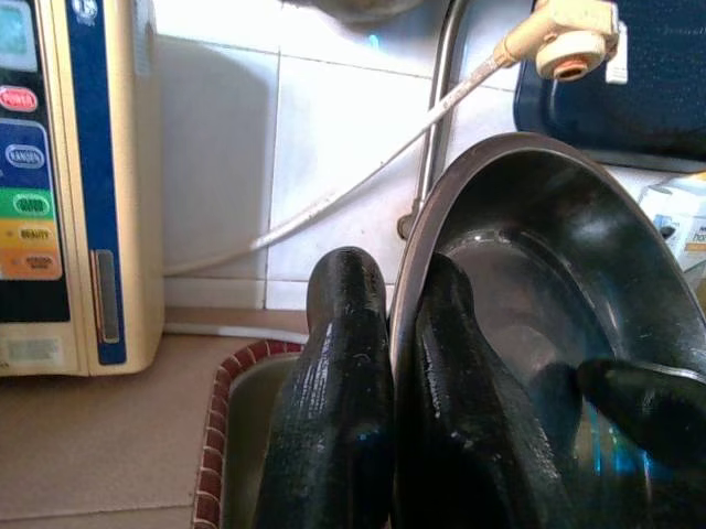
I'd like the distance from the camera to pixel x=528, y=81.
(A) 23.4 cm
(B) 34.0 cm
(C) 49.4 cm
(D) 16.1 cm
C
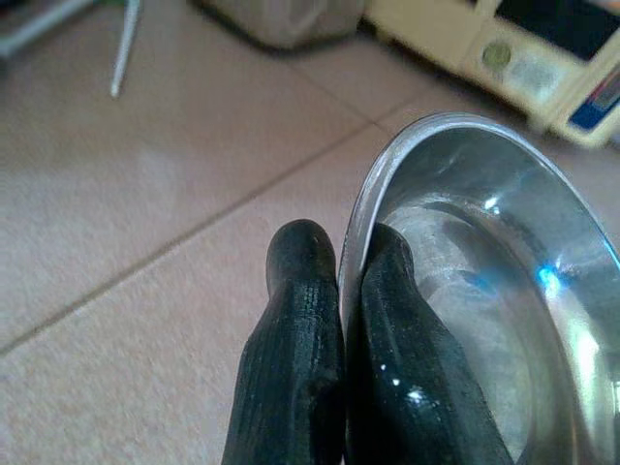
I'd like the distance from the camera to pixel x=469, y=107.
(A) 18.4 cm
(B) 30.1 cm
B
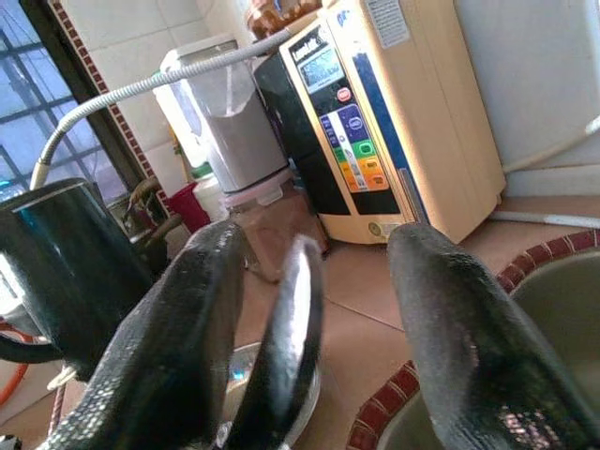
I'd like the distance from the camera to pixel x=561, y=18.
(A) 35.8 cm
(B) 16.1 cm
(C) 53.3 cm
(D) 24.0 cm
A
